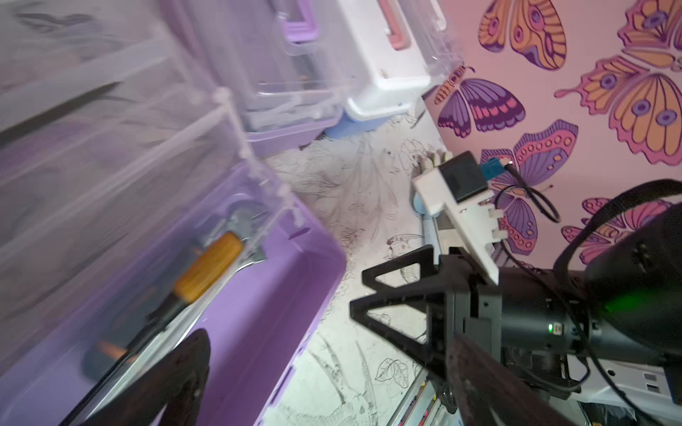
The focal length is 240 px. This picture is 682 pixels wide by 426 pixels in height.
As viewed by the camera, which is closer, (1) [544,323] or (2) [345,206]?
(1) [544,323]

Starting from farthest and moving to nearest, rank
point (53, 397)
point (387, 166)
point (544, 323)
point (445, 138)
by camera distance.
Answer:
point (445, 138) → point (387, 166) → point (53, 397) → point (544, 323)

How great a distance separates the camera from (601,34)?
15.53 inches

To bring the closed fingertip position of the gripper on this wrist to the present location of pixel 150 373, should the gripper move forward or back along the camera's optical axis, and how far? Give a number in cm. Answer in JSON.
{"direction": "back", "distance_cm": 2.4}

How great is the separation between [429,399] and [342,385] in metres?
0.168

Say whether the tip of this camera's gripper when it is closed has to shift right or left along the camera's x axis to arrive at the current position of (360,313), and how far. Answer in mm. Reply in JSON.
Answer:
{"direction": "right", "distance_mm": 24}

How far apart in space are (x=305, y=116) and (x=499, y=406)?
26.1cm

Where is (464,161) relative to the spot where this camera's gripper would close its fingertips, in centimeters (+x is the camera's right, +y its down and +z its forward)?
(9.8, -8.3, 7.9)

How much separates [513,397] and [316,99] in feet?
0.864

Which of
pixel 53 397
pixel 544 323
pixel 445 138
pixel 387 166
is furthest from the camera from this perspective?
pixel 445 138

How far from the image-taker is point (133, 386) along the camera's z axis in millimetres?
67

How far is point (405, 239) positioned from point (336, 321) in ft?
0.623

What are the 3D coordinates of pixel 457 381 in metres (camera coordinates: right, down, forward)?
(0.047, 0.060, 0.089)

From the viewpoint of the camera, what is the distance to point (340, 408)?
30.0 cm

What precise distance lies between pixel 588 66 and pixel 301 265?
23.08 inches

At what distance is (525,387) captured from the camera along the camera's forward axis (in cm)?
6.5

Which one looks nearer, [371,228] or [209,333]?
[209,333]

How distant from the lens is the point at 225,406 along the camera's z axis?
9.03 inches

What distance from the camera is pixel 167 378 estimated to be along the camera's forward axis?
7.2 centimetres

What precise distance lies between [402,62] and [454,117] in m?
0.333

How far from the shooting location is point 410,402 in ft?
1.169

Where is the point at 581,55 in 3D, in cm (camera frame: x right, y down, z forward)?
(44.2, -25.3, 41.9)

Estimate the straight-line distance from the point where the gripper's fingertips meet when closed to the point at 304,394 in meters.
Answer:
0.244

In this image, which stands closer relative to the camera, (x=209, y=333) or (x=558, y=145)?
(x=209, y=333)

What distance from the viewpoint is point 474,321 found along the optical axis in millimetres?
151

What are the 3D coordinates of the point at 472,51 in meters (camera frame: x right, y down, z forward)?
(0.307, -0.319, 0.516)

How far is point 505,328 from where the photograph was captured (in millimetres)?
167
